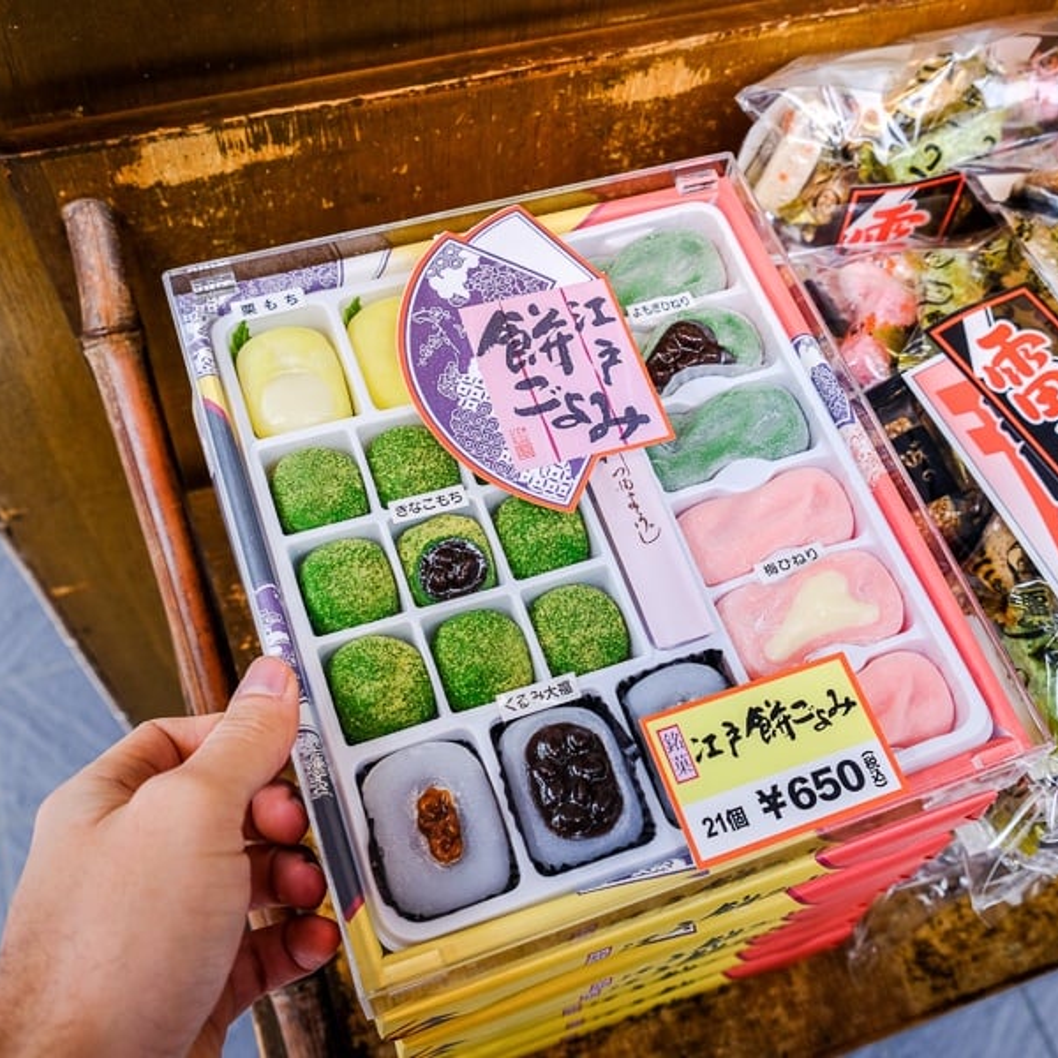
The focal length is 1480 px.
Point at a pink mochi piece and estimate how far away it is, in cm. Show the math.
Position in the image: (812, 610)
Endpoints: (729, 635), (898, 588)
Size in pixels = sqrt((898 - 729)^2 + (635 - 588)^2) = 175 px
Real size ≈ 5.3 cm
Depth = focal length * real size / size in pixels = 1480 * 5.3 / 175 = 44.8 cm
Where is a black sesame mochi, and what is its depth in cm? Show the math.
Position in the image: (570, 787)
Endpoints: (540, 711), (596, 859)
Size in pixels = sqrt((596 - 540)^2 + (859 - 711)^2) = 158 px
Real size ≈ 4.4 cm
Depth = focal length * real size / size in pixels = 1480 * 4.4 / 158 = 41.2 cm
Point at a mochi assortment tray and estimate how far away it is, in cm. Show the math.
Position in the image: (540, 595)
Endpoints: (223, 510), (970, 630)
Size in pixels = sqrt((970 - 223)^2 + (630 - 510)^2) = 757 px
Real size ≈ 22.9 cm
Depth = focal length * real size / size in pixels = 1480 * 22.9 / 757 = 44.8 cm
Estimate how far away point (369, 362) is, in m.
0.47
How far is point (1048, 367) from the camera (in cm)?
46.7
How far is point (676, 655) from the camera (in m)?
0.44
